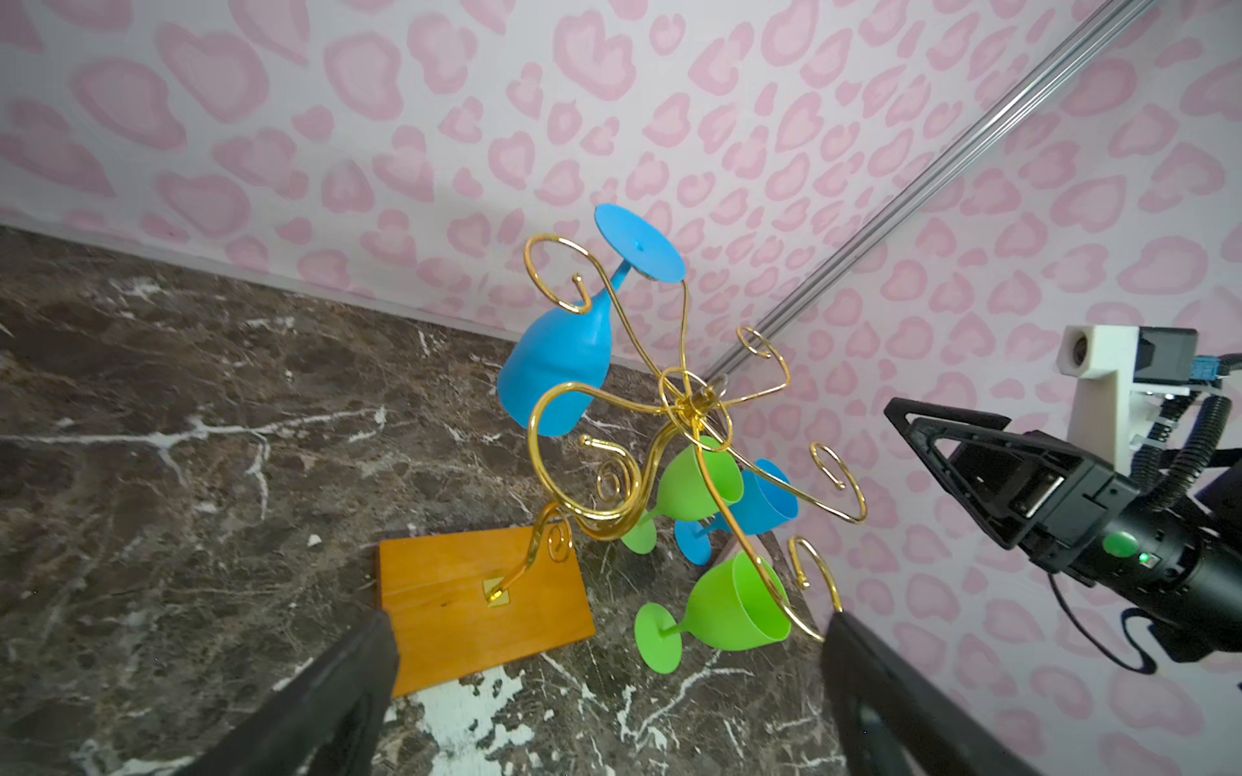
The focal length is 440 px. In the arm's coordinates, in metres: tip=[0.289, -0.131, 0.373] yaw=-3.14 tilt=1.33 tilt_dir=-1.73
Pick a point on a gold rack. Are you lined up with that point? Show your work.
Gold rack: at (692, 399)
Spot straight below the gripper: below the image
Error right in the image ≈ 0.091 m
Error up in the image ≈ 0.151 m
Image right, in the arm's axes = (cos(yaw), sin(yaw)) = (cos(-3.14), sin(-3.14)) = (-1.000, -0.002)
Image up, in the arm's axes = (-sin(yaw), cos(yaw)) = (0.002, -1.000)
Move = error right * image right + error up * image up = 0.091 * (-1.000, -0.002) + 0.151 * (0.002, -1.000) = (-0.091, -0.151) m
Goal = tip + move = (0.289, -0.131) + (-0.091, -0.151) = (0.198, -0.282) m
Length of the move = sqrt((-0.091)^2 + (-0.151)^2) = 0.176 m
Lined up (within 0.02 m)? 0.176 >= 0.02, so no
